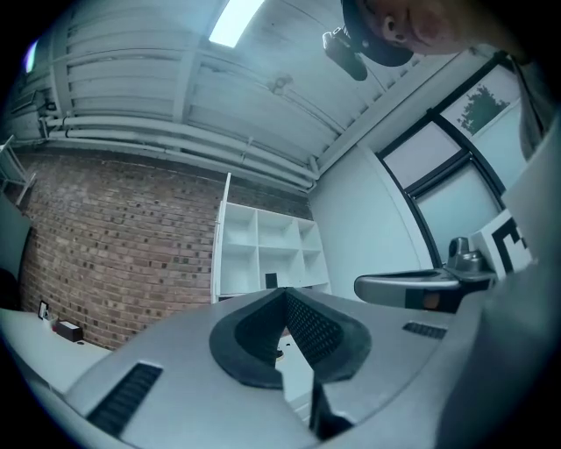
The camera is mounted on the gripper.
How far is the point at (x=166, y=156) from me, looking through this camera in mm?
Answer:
Roughly 1084 mm from the viewpoint.
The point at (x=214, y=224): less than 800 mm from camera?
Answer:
no
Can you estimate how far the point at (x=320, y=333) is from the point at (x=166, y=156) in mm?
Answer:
approx 1845 mm
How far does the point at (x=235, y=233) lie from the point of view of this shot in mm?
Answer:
The point at (x=235, y=233) sits about 1121 mm away.
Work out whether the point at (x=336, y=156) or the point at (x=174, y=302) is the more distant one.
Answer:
The point at (x=336, y=156), it's more distant.
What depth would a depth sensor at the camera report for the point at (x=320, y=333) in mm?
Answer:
About 62 mm.
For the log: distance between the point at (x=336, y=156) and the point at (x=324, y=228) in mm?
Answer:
It's about 952 mm.
